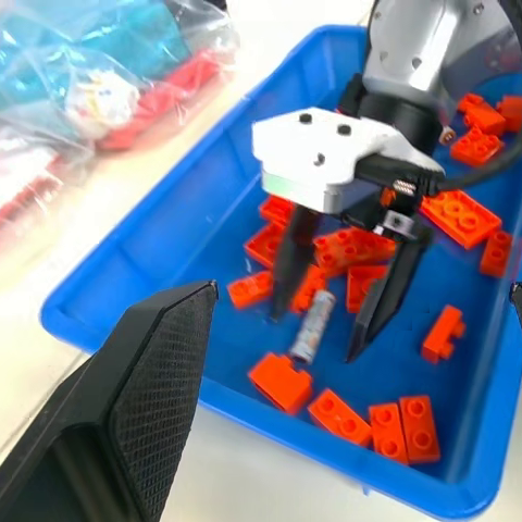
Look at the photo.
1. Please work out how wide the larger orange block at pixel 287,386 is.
20 millimetres.
